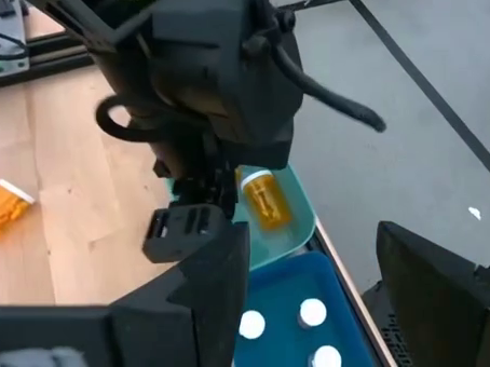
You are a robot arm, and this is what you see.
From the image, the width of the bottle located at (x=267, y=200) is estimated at 45 mm.
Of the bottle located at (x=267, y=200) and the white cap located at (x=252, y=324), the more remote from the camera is the bottle.
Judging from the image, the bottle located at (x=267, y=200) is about 75 mm long.
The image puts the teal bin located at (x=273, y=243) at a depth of 445 mm.
